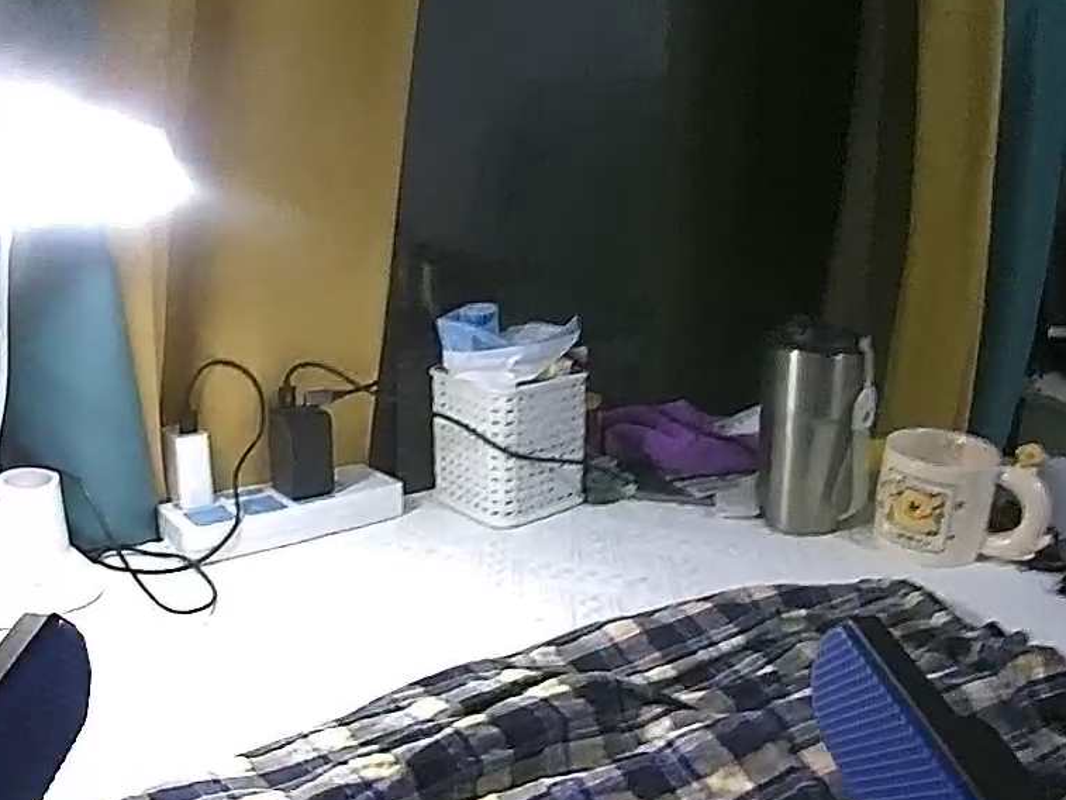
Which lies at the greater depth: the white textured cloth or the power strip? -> power strip
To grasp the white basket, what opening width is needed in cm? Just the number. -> 11.9
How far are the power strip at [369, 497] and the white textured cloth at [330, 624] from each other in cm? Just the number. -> 16.5
